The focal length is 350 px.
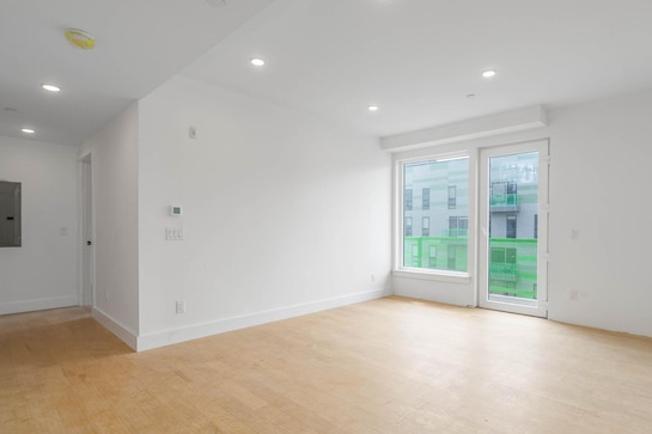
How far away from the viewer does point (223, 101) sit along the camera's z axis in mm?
4194

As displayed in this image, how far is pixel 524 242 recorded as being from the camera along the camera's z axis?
16.1 ft

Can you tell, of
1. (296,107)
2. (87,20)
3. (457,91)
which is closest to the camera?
(87,20)

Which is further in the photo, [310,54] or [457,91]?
[457,91]

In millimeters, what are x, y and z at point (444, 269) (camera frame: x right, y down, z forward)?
(2012, 893, 5807)

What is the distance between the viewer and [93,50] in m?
2.72

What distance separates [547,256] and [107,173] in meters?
5.79

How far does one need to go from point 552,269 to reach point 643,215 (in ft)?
3.87

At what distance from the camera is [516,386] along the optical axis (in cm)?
264

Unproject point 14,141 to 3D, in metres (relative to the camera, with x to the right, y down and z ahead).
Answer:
(-4.44, -1.07, 5.39)

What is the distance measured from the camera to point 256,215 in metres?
4.47

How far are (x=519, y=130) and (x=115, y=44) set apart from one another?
476 centimetres

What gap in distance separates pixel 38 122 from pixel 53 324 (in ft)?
8.32

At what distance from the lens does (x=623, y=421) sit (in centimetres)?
212

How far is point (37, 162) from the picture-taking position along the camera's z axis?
18.3 feet

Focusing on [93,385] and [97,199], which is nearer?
[93,385]

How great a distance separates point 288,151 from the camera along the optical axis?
4.85 m

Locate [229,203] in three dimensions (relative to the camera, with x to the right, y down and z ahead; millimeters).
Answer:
(-1125, -148, 4228)

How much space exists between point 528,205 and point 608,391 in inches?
114

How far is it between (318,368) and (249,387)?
63cm

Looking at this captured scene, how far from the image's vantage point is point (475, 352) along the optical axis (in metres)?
3.39

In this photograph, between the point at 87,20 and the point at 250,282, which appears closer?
the point at 87,20

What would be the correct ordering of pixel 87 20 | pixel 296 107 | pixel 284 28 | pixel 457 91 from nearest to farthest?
pixel 87 20
pixel 284 28
pixel 457 91
pixel 296 107
